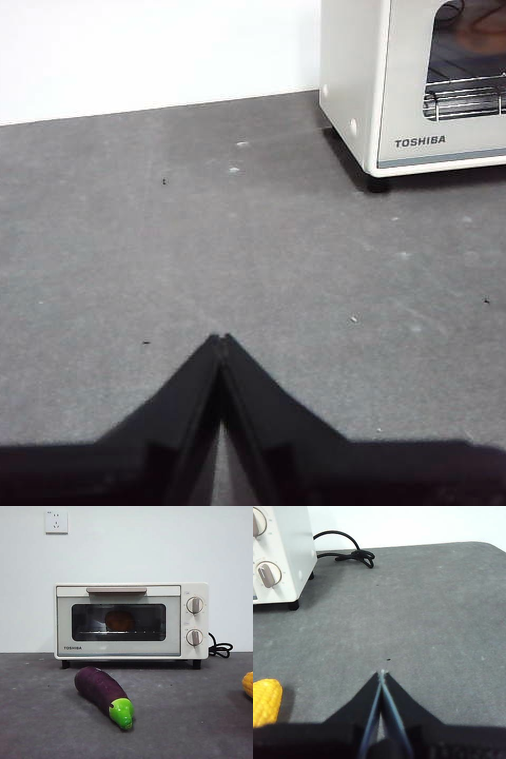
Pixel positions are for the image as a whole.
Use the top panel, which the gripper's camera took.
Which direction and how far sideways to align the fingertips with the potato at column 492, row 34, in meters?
0.196 m right
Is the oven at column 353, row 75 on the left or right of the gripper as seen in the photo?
Right
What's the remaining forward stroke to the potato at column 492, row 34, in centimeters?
27.7 cm
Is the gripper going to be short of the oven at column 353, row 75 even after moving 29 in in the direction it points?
No
